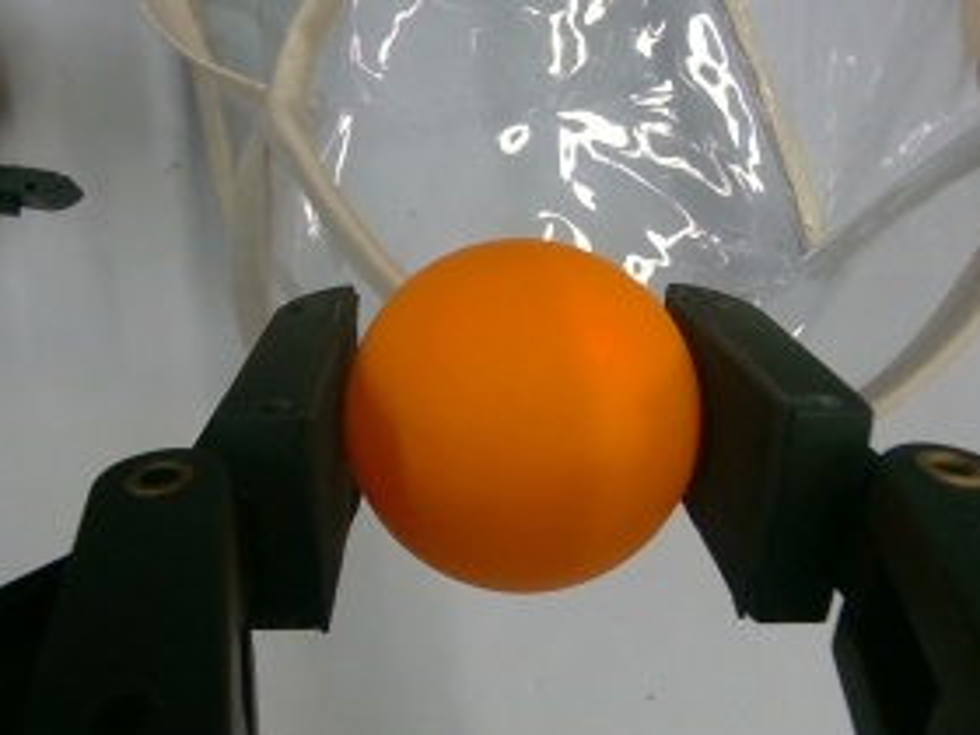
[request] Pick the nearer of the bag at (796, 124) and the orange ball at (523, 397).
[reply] orange ball
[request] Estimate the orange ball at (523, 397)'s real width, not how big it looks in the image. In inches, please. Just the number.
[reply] 1.7
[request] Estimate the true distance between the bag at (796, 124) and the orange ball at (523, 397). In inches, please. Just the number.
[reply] 12.2
